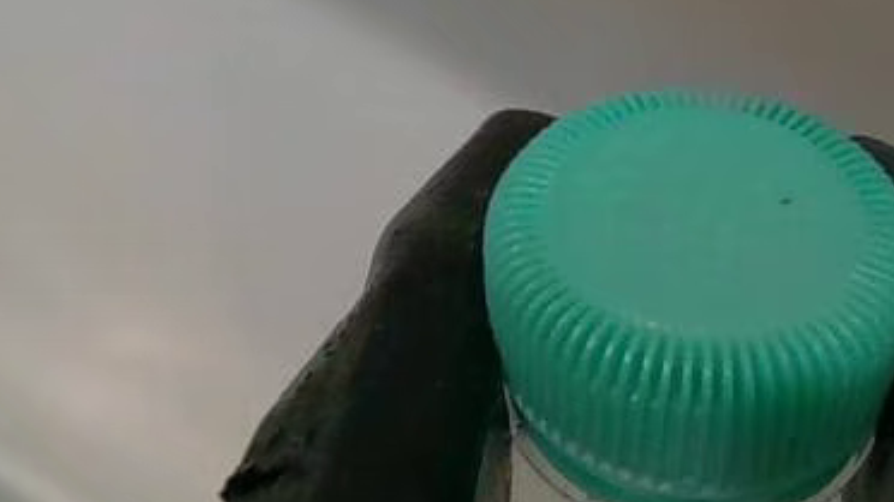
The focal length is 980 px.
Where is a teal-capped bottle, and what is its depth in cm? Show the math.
Position in the image: (707, 263)
Edge pixels: (513, 417), (875, 417)
Span in the image = 875 - 513 = 362 px
Physical span ≈ 2.5 cm
Depth = focal length × physical span / span in the image = 980 × 2.5 / 362 = 6.8 cm
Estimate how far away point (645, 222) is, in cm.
6.9
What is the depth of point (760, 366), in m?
0.06
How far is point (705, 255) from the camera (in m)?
0.07
